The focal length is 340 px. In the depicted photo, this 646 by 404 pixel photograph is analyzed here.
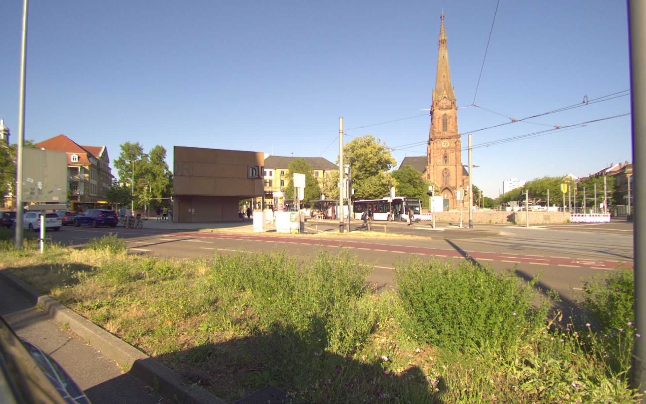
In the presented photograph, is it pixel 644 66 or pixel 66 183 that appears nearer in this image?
pixel 644 66

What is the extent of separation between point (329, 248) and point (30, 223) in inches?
950

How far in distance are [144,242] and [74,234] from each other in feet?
34.0

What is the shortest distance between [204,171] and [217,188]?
208 centimetres

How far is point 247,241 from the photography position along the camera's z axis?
16.1 m

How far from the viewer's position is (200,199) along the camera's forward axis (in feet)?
122

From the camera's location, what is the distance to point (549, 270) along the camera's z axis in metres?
8.23

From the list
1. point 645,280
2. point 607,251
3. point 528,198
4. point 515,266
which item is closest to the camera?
point 645,280

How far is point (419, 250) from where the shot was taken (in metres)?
12.3

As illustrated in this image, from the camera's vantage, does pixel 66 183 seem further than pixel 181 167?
No

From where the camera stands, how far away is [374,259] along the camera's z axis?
10.6 meters

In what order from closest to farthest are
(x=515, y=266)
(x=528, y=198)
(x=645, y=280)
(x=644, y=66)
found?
(x=644, y=66), (x=645, y=280), (x=515, y=266), (x=528, y=198)

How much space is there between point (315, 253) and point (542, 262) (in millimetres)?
6844

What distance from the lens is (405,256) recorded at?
35.8ft

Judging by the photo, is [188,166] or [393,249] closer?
[393,249]

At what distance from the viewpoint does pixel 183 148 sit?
110 feet

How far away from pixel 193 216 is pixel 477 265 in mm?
33188

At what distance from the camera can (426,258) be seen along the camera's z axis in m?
10.5

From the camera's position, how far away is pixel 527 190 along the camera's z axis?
105ft

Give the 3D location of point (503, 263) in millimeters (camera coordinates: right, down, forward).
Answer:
(5262, 1720, 9527)

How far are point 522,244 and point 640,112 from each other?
14.3 metres

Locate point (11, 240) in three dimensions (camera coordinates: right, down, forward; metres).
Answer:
(-12.11, 1.51, 13.29)

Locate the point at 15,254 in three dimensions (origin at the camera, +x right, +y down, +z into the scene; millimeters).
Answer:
(-8947, 1528, 9919)
